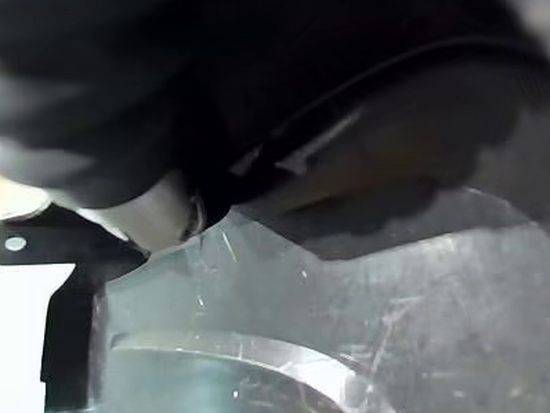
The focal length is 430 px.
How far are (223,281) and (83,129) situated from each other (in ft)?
0.276

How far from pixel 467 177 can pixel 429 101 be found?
0.054 feet

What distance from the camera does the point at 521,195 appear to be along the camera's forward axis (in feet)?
0.232

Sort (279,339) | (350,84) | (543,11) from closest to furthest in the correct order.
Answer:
1. (543,11)
2. (350,84)
3. (279,339)

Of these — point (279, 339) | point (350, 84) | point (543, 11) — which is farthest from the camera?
point (279, 339)

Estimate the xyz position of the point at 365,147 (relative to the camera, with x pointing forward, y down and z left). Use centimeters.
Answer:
(9.1, -1.3, -1.9)

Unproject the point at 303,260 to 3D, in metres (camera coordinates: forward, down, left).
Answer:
(0.109, 0.013, -0.007)

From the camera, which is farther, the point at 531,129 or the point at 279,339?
the point at 279,339

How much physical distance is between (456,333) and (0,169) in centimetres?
8.8

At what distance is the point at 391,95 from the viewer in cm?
8.6

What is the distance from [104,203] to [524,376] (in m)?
0.084

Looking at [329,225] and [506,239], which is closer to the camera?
[506,239]

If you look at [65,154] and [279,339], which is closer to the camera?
[65,154]

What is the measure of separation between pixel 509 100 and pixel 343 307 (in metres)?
0.054

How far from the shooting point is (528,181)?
0.229ft

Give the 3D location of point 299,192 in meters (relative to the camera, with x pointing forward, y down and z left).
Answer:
(0.105, -0.003, -0.006)

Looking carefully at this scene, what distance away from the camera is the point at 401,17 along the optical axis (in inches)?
3.15

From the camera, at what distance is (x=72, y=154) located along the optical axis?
0.269 ft

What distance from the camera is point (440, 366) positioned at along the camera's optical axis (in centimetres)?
7.9

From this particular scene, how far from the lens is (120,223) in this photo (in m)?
0.108

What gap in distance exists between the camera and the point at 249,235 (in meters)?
0.123

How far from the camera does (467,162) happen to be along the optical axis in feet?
0.256
